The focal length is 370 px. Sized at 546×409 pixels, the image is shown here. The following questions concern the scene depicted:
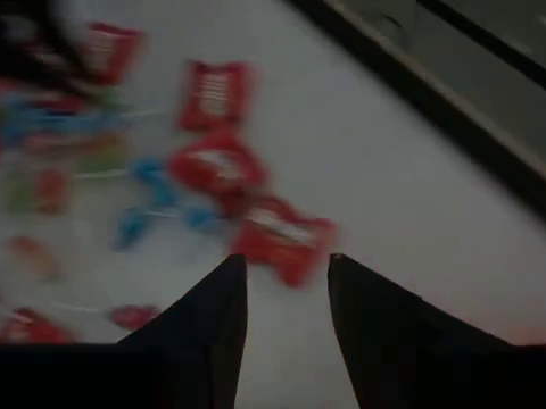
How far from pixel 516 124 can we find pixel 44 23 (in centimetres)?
141.1

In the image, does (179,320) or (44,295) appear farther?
(44,295)

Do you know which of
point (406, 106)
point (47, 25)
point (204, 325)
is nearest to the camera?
point (204, 325)

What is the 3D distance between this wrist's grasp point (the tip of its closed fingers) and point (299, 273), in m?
0.185

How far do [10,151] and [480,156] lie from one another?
0.465m

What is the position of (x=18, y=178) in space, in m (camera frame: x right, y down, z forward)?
(-0.263, -0.026, 0.368)

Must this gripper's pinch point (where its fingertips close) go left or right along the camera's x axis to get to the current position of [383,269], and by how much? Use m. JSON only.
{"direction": "right", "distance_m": 0.083}

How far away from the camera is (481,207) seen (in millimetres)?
315

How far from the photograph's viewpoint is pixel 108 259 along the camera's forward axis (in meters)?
0.325

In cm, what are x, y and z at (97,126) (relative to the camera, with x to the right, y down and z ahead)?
(-18.6, -8.2, 38.3)

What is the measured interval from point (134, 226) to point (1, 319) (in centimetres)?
13.7

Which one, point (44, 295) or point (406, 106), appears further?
point (406, 106)

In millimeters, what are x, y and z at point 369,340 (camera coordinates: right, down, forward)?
(20, 29, 78)

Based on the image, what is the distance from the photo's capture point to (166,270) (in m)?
0.316

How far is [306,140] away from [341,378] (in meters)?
0.208

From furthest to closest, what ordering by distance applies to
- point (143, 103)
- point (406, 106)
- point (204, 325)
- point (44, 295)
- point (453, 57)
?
point (453, 57), point (143, 103), point (406, 106), point (44, 295), point (204, 325)

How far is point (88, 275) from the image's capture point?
1.051 ft

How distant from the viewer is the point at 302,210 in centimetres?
32.8

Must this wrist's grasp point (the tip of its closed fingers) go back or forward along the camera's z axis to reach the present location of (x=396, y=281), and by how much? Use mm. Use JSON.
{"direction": "forward", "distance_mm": 187}

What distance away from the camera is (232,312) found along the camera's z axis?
0.252 ft

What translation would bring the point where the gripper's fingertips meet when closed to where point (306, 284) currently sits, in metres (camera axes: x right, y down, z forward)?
(0.022, 0.046, 0.192)

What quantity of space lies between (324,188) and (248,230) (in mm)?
80

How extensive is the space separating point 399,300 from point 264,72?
0.359 metres

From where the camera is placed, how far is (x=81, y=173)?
0.365 m

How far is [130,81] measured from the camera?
1.342ft

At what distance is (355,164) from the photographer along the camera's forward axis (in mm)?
342

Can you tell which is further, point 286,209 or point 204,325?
point 286,209
